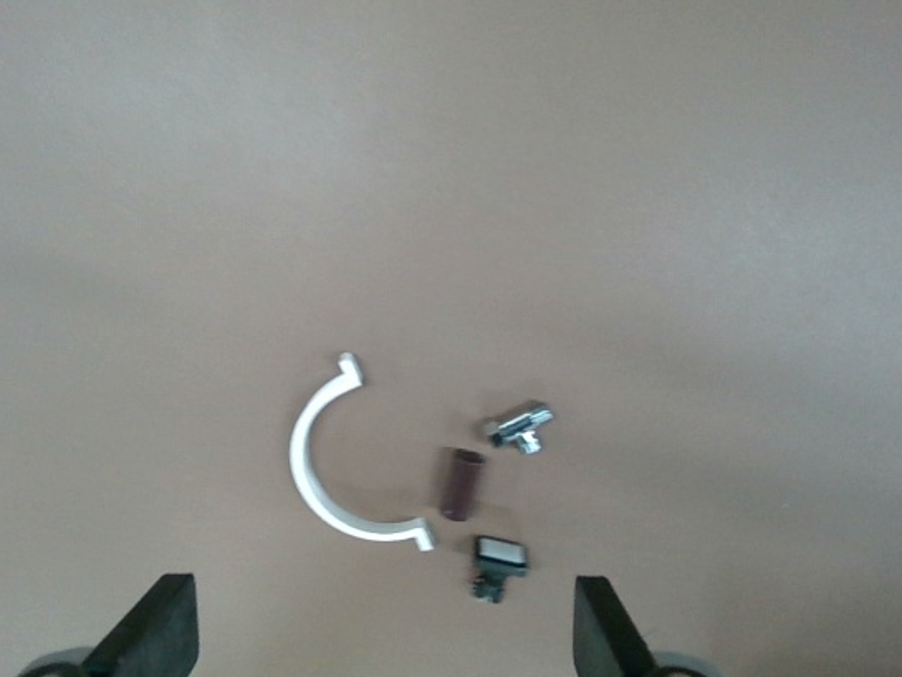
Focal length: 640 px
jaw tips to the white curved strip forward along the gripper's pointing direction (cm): 43
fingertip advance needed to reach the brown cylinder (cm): 41
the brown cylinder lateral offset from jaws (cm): right: 5
